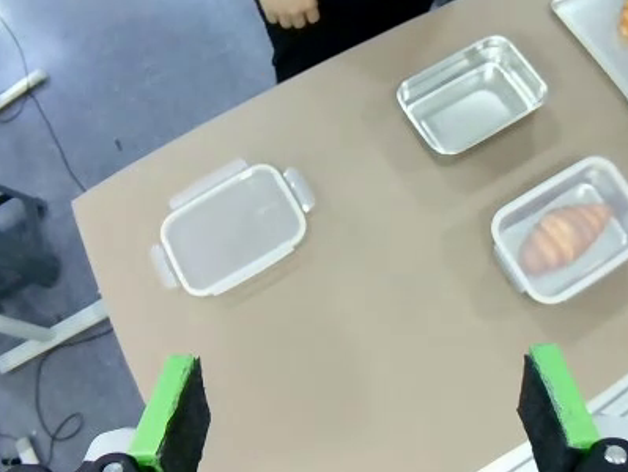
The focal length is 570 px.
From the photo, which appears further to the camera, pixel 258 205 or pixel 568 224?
pixel 258 205

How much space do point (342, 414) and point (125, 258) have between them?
0.370 meters

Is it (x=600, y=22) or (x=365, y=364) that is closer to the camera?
(x=365, y=364)

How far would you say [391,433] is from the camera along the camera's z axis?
0.665m

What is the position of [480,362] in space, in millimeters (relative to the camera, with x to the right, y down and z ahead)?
(203, 158, 673)

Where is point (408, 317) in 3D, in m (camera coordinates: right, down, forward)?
(0.117, 0.102, 0.703)

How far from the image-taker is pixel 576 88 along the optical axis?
2.473 feet

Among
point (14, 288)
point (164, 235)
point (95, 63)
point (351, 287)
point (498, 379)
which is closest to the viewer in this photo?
point (498, 379)

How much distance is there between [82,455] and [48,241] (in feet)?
2.394

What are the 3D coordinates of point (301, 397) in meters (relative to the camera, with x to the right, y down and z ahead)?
(-0.018, 0.201, 0.695)

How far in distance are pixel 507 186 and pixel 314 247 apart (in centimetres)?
27.1

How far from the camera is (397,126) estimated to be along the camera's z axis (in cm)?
77.8

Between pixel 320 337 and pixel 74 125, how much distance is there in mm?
1617

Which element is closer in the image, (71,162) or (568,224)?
(568,224)

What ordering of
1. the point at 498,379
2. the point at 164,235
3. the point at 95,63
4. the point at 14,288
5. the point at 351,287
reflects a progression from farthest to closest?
the point at 95,63 → the point at 14,288 → the point at 164,235 → the point at 351,287 → the point at 498,379

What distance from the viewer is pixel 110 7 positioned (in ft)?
6.849

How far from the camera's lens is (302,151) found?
0.788 m

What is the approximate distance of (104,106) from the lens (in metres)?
1.953

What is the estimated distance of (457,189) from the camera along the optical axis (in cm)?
74.0

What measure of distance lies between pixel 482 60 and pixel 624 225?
30.8 centimetres

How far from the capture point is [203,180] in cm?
79.9

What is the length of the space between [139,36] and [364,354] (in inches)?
69.07

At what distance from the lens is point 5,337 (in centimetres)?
178.2
